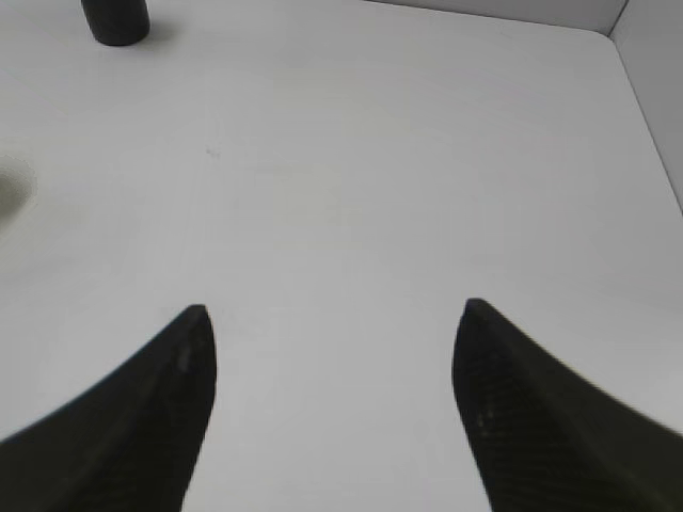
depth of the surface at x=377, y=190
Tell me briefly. About 431 mm from the camera.
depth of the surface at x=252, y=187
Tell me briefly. About 422 mm from the camera.
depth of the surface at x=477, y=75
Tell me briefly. About 540 mm from the camera.
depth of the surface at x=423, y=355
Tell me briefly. About 344 mm from the camera.
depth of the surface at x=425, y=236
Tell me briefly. About 405 mm from the camera.
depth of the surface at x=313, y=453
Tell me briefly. About 303 mm from the camera.
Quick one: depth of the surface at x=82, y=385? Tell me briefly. 317 mm from the camera.
